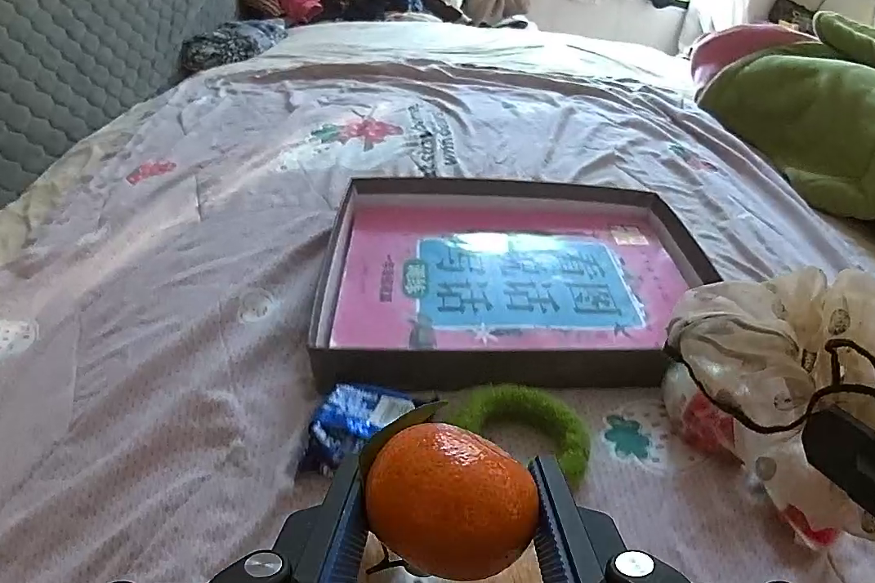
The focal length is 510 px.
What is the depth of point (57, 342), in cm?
29.6
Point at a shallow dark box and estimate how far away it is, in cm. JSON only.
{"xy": [332, 301], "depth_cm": 35.4}
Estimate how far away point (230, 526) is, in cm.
22.2
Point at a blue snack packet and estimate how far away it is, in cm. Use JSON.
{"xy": [345, 420], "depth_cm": 25.6}
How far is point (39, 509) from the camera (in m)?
0.198
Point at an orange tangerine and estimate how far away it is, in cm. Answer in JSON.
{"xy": [453, 501], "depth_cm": 9.4}
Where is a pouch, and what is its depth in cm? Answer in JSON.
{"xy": [778, 350], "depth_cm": 12.2}
